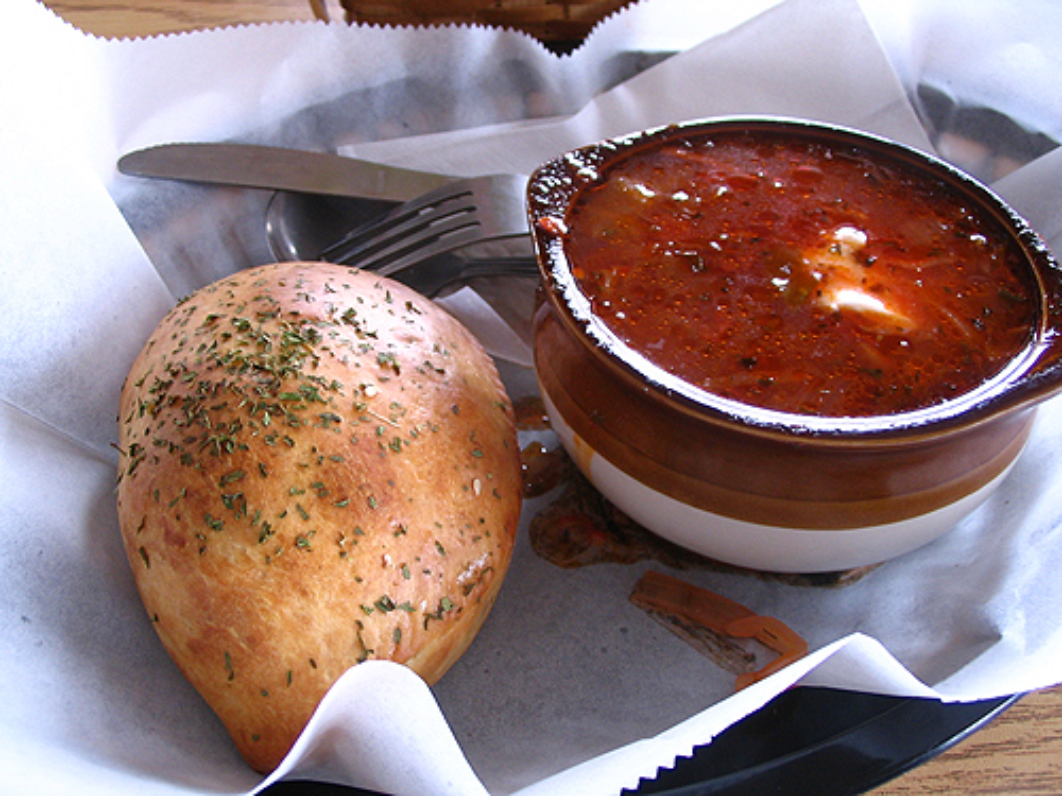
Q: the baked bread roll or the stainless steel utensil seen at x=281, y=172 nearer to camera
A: baked bread roll
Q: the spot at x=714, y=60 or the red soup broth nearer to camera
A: red soup broth
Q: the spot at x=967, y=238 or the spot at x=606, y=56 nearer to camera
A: spot at x=967, y=238
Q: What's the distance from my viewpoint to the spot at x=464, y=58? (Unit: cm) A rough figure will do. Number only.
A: 47
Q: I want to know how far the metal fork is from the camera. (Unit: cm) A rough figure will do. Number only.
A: 42
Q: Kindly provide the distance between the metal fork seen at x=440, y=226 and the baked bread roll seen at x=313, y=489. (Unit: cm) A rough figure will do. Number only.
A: 13
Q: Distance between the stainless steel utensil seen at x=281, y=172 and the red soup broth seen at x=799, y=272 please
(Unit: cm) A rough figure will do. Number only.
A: 17
